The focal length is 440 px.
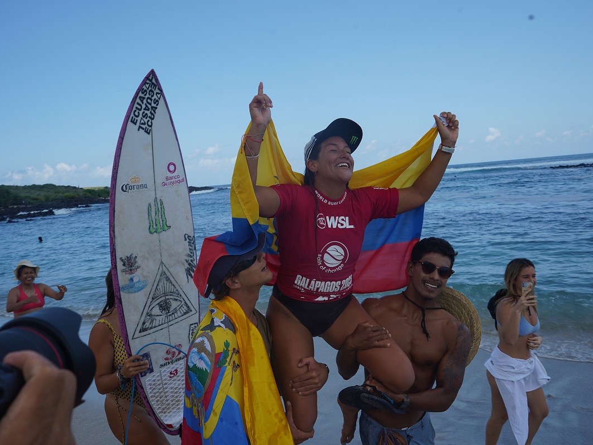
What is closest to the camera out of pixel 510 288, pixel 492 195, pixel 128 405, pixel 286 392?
pixel 286 392

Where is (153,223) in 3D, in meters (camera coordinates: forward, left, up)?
(4.21, 1.37, -0.01)

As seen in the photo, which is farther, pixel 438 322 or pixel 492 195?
pixel 492 195

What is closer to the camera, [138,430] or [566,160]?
[138,430]

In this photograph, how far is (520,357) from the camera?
13.2 feet

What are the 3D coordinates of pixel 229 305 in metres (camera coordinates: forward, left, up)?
(2.61, 0.40, -0.49)

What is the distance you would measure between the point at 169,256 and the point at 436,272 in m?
2.47

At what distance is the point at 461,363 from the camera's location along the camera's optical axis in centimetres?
303

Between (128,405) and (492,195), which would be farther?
(492,195)

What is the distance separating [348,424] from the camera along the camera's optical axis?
11.7 ft

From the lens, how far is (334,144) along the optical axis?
3202mm

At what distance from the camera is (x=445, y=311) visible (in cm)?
325

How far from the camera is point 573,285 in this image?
8965 mm

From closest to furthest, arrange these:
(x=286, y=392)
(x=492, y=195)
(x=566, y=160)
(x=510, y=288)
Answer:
(x=286, y=392)
(x=510, y=288)
(x=492, y=195)
(x=566, y=160)

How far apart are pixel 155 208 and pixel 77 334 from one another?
9.97 feet

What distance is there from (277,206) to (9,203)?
5643cm

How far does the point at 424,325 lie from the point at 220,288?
1493mm

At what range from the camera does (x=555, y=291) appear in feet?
28.5

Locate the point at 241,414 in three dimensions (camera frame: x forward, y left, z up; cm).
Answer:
(233, 29, -102)

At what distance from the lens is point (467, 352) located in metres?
3.07

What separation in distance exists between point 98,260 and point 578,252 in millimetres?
15580

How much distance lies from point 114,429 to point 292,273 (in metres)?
1.81

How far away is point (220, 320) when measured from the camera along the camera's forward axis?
2.48 meters
